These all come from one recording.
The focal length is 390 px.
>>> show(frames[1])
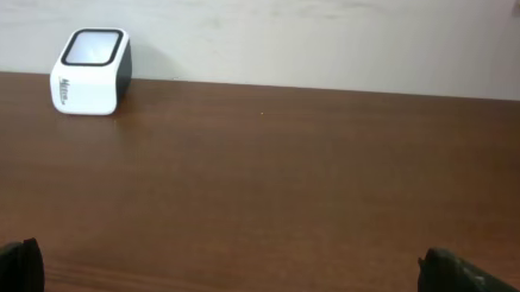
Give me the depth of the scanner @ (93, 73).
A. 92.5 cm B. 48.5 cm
B
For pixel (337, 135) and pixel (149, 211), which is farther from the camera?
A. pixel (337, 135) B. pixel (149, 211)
A
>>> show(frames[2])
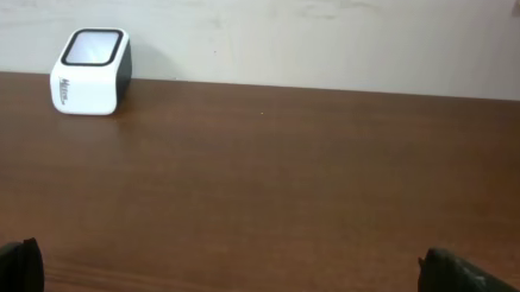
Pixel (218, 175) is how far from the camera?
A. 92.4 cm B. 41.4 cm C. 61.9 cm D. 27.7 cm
B
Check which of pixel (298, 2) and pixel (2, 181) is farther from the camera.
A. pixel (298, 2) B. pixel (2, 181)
A
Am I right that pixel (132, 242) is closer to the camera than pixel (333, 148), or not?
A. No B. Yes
B
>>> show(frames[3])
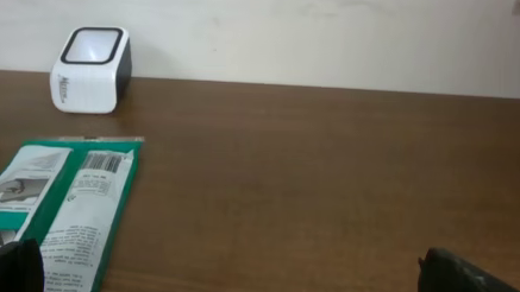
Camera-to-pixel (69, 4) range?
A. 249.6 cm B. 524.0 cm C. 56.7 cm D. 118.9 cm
C
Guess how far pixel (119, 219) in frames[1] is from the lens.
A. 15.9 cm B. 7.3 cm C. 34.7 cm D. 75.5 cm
C
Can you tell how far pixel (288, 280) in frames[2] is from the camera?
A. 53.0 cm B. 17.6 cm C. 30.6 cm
C
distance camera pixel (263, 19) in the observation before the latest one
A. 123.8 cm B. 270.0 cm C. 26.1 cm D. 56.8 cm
D
